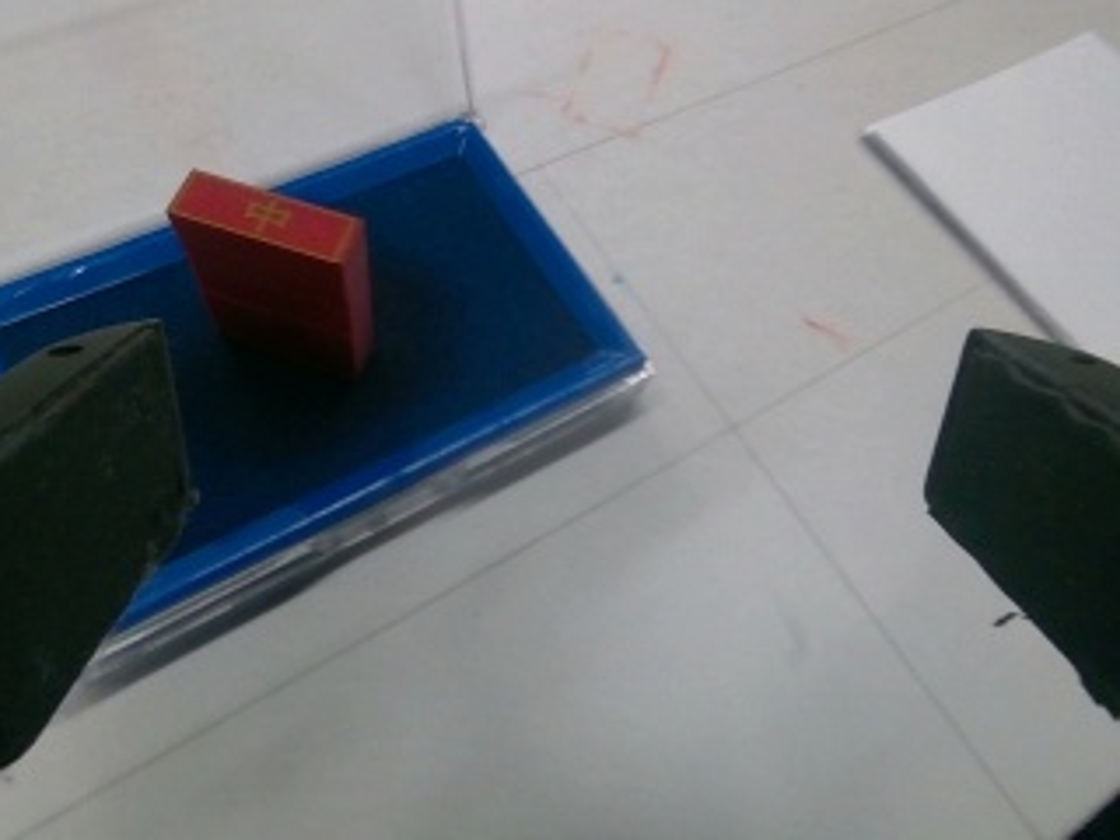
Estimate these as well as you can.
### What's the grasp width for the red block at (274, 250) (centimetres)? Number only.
3.5

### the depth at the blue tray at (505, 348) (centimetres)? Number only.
17.4

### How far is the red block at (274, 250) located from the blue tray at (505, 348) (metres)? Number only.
0.059

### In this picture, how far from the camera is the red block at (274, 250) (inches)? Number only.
5.2

